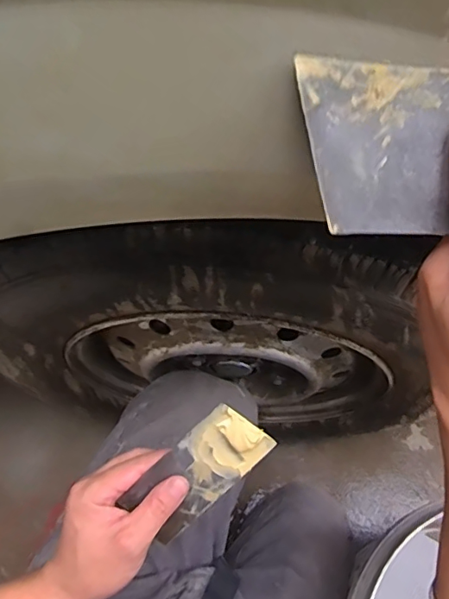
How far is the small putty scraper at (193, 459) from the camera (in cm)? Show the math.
Edges: (155, 539), (267, 433)
Real size: about 11.9 cm
Apparent size = sqrt((267 - 155)^2 + (539 - 433)^2) = 154 px
Focal length: about 520 px
Distance = focal length * real size / apparent size = 520 * 11.9 / 154 = 40.2 cm
